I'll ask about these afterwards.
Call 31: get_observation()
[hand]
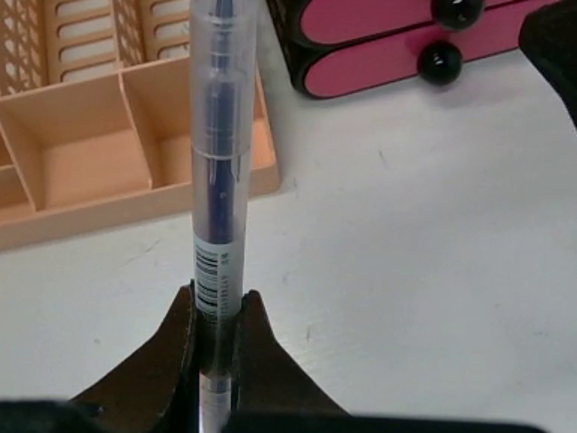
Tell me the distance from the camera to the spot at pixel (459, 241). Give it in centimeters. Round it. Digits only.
40
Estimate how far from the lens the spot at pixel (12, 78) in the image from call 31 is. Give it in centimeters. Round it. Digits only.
39
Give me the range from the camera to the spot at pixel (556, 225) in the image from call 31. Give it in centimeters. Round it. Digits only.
40
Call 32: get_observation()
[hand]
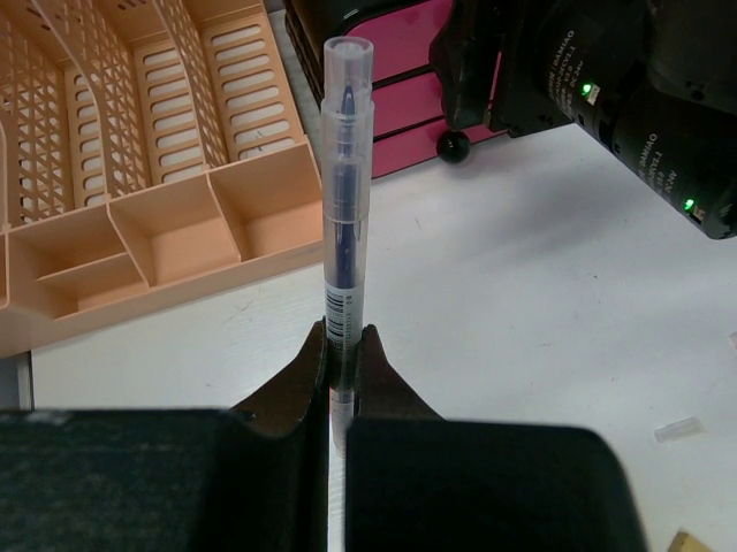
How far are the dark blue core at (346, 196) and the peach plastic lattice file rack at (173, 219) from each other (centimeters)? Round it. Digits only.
34
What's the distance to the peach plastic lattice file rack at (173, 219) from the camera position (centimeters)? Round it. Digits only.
39
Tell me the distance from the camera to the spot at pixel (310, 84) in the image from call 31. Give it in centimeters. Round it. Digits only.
41
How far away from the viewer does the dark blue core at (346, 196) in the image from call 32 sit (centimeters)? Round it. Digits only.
9
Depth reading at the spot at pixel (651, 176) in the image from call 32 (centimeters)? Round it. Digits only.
16
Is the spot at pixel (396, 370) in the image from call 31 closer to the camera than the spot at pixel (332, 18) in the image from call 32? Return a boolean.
false
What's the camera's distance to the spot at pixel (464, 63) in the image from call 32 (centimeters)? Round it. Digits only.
22
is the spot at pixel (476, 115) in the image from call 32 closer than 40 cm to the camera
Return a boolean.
true
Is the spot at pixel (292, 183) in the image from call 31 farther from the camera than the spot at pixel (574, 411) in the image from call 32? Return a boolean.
true
